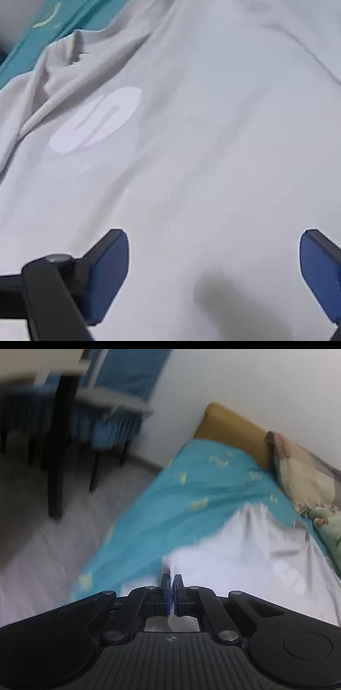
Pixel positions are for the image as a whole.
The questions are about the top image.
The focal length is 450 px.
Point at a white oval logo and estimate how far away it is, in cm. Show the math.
Location: (97, 121)
Edges: (53, 151), (140, 89)
Size in pixels = sqrt((140 - 53)**2 + (151 - 89)**2) = 107 px
Real size ~ 9.5 cm
Distance from the camera = focal length * real size / size in pixels = 450 * 9.5 / 107 = 40.0 cm
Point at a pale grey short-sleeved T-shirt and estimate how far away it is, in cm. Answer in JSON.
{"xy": [254, 121], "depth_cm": 30.1}
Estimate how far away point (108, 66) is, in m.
0.45
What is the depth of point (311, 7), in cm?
36.0
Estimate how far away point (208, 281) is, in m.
0.22
